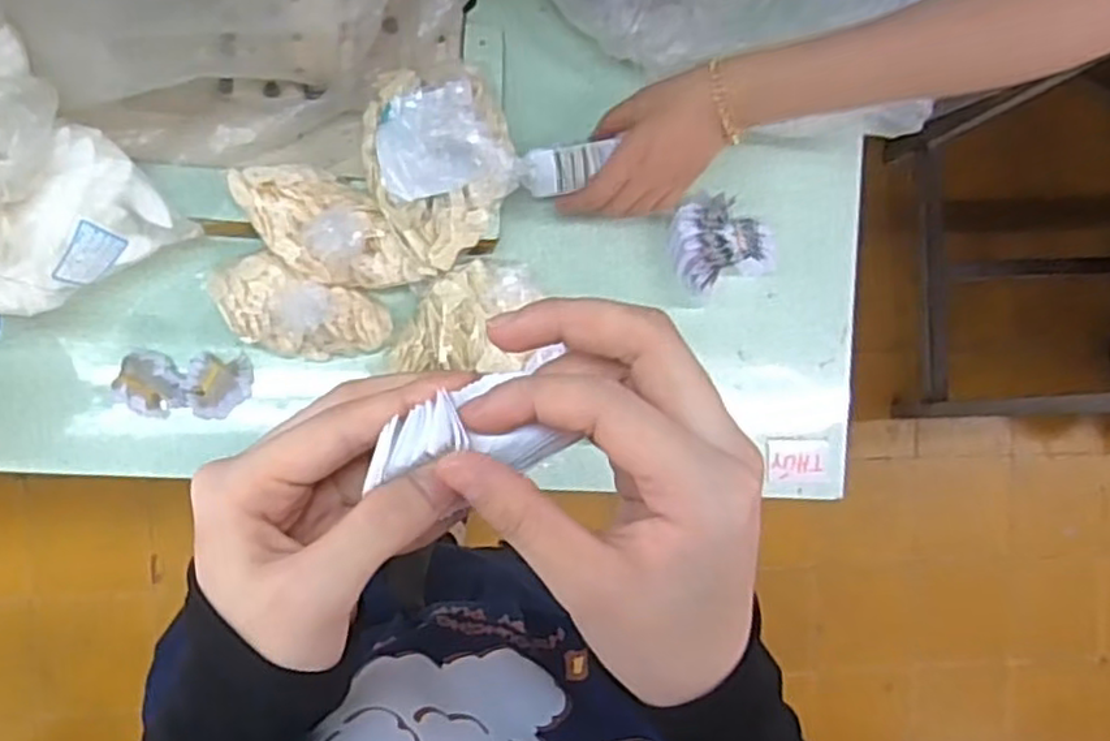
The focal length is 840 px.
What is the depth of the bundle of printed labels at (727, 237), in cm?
71.5
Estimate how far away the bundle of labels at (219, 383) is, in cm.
68.4
